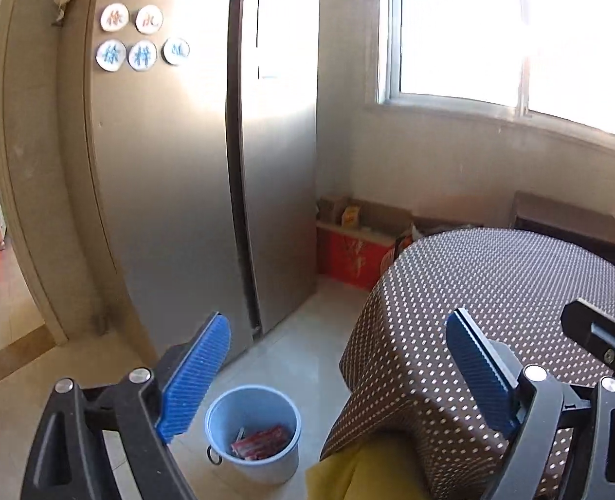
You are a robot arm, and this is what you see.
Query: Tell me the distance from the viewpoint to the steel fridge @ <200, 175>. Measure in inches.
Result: 30.5
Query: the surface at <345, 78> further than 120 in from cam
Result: no
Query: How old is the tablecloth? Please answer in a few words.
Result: The photo cannot tell.
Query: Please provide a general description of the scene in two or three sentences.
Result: The photo shows an indoor area with a tall metallic refrigerator, a table draped in a dark cloth with white dots, and a light blue bin on the floor between them. Cardboard boxes, one of them red, stand near the far wall, and bright daylight enters through a window. Two gripper fingers with blue pads are visible in the foreground.
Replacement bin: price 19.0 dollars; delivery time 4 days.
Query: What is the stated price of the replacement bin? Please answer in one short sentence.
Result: The stated price is 19.0 dollars.
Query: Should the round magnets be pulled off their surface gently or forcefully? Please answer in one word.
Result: Gently
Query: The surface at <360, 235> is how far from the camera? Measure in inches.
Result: 55.3
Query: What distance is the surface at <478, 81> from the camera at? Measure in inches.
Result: 43.4
